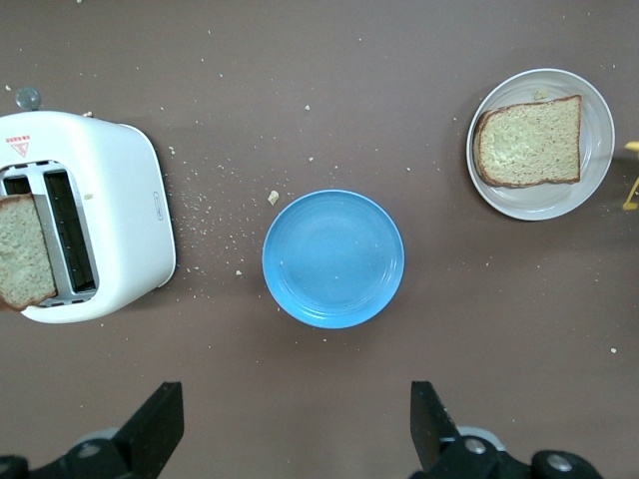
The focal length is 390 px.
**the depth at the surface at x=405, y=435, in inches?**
24.0 inches

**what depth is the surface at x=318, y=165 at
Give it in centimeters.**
54.2 centimeters

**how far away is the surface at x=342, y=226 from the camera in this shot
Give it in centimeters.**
54.8 centimeters

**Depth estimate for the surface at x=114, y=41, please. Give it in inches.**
20.3 inches

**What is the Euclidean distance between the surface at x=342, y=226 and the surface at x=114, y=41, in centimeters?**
39.7 centimeters

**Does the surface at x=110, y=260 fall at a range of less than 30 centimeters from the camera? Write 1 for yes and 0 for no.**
0

